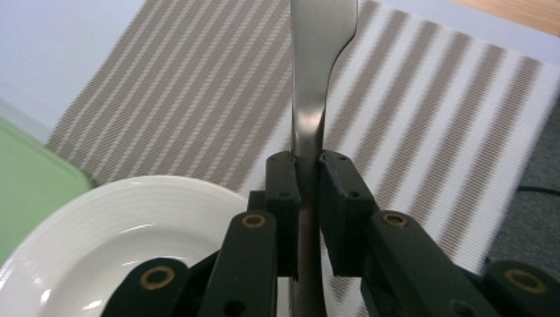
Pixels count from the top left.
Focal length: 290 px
Determine whether the knife near (315, 86) is positioned at a distance of less than 4 cm from the camera. (Y/N)
N.
Determine whether the white plate near (124, 243) is positioned at a distance of less than 30 cm from the camera. (Y/N)
Y.
Estimate the camera's range to the striped placemat near (424, 119). Tell me briefly.
Close to 19.0 cm.
What depth does the camera see the point at (515, 157) at? Tell me briefly.
Its depth is about 18.0 cm.
Find the distance between the point at (498, 37) and the camera. Tell me briefly.
The camera is 19.7 cm from the point at (498, 37).
